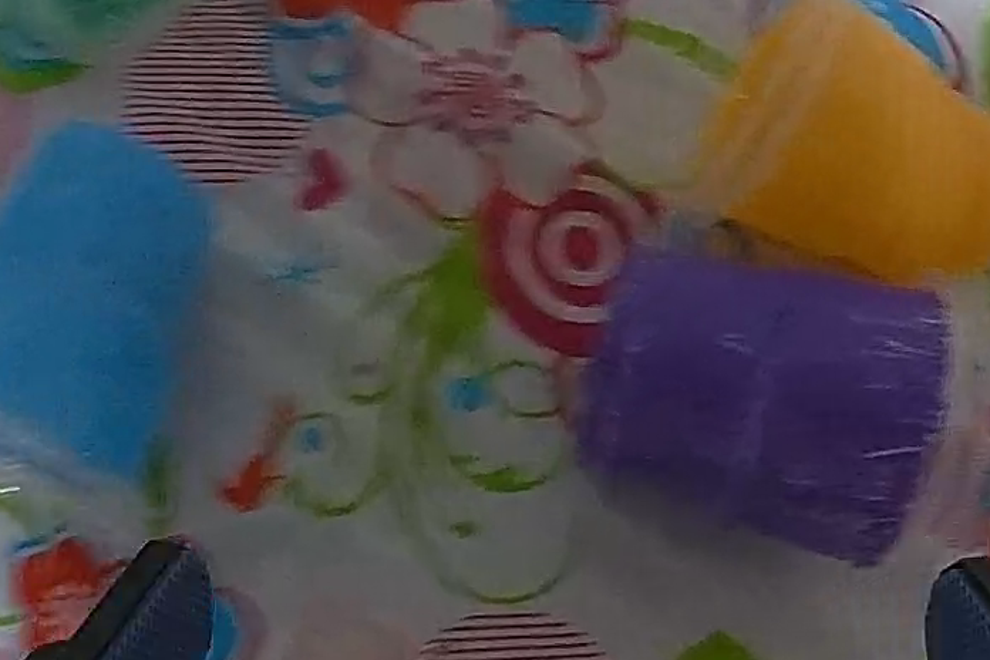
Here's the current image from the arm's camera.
Prompt: If the image is split into two equal columns numbered 0 and 1 from the left, which holds the purple cup, column 1 or column 0?
[1] column 1 [2] column 0
Response: 1

Prompt: Suppose another picture is butted against this photo's right edge. Is the purple cup nearer that shared border than the opposite edge?
[1] no [2] yes
Response: 2

